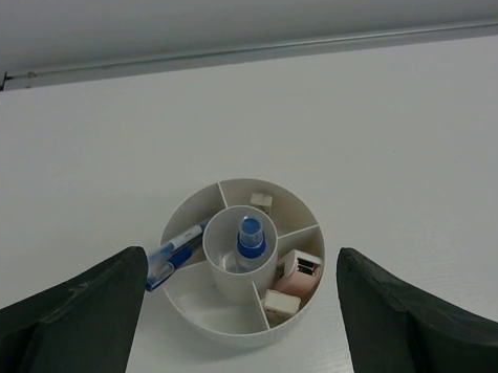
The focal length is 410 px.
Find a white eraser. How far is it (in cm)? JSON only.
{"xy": [279, 305], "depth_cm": 34.2}
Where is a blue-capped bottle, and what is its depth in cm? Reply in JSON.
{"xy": [250, 237], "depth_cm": 29.8}
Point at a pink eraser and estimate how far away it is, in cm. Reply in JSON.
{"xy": [297, 273], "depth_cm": 34.8}
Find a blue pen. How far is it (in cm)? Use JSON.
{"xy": [175, 258], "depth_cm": 33.8}
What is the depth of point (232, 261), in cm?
34.3
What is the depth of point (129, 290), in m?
0.13
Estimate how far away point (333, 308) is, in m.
0.42
